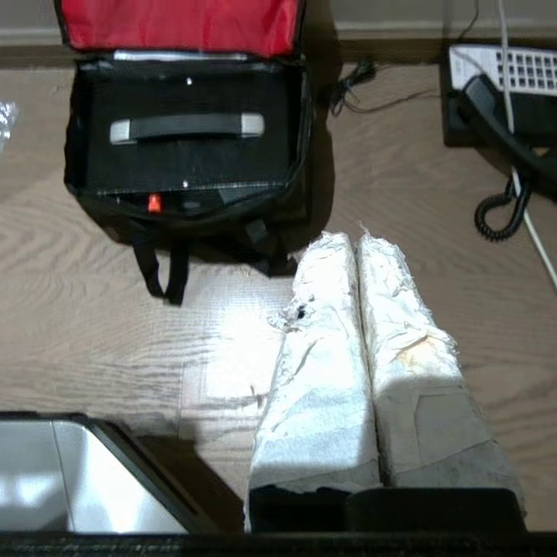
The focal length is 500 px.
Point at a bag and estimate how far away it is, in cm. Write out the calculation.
Position in the image: (189, 124)
Edges: (64, 155), (309, 142)
Size in the image = √((309 − 64)² + (155 − 142)²) = 245 px
Actual size ≈ 31.1 cm
Distance = focal length × actual size ÷ size in the image = 500 × 31.1 ÷ 245 = 63.5 cm
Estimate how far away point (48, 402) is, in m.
0.707
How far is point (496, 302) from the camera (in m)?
0.730
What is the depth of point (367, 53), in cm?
82.6
